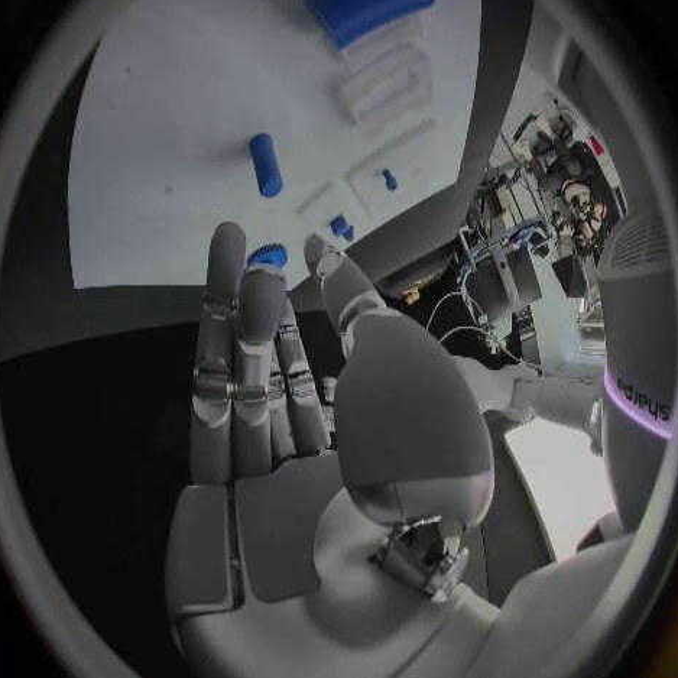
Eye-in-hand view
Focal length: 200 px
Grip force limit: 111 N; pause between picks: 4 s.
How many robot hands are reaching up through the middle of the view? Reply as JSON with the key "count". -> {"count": 1}
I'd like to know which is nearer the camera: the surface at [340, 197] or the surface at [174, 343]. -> The surface at [340, 197].
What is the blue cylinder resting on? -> The blue cylinder is resting on a white surface.
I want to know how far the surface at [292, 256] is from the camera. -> 29.6cm.
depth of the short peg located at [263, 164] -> 9.9cm.
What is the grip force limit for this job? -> 111 N
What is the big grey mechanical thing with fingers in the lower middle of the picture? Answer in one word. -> Hand
